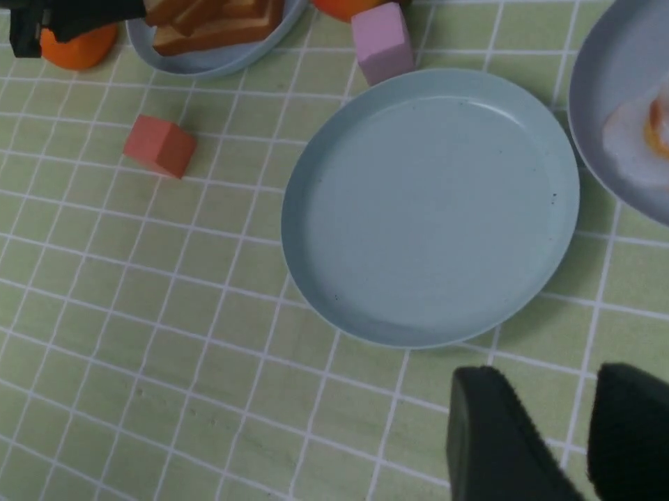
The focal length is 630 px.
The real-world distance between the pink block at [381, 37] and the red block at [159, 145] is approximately 18.3 centimeters.
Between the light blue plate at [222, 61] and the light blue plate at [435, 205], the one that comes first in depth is the light blue plate at [435, 205].
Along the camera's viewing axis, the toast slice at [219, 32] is 51.5 centimeters out.
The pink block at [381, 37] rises 3.7 centimeters from the table.
